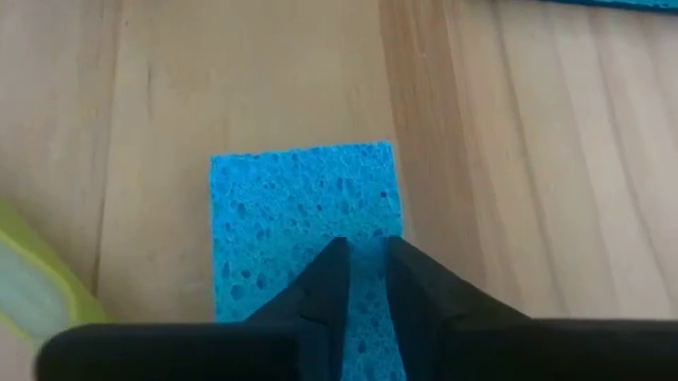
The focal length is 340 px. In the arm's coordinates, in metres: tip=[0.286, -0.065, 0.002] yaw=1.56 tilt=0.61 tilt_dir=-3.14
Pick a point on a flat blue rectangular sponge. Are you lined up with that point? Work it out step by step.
Flat blue rectangular sponge: at (307, 229)
Going straight down, the gripper lands at: (369, 250)
Error right in the picture ≈ -0.020 m
Error up in the picture ≈ 0.007 m
Picture right, in the arm's axes = (cos(yaw), sin(yaw)) = (cos(1.56), sin(1.56)) = (0.011, 1.000)
Picture up, in the arm's axes = (-sin(yaw), cos(yaw)) = (-1.000, 0.011)
Move = error right × picture right + error up × picture up = -0.020 × (0.011, 1.000) + 0.007 × (-1.000, 0.011) = (-0.007, -0.020) m
Target = tip + move = (0.286, -0.065) + (-0.007, -0.020) = (0.279, -0.085) m
Length of the move = √((-0.007)² + (-0.020)²) = 0.021 m
Lined up (within 0.02 m)? 0.021 ≥ 0.02, so no
